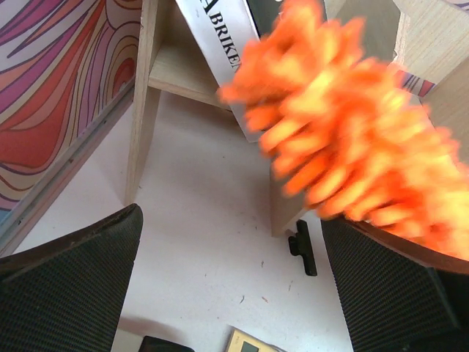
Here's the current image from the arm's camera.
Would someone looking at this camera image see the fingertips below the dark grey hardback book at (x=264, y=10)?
Yes
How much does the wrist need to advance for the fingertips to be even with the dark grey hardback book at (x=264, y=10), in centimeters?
About 9.4 cm
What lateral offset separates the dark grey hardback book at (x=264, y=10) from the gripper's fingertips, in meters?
0.019 m right
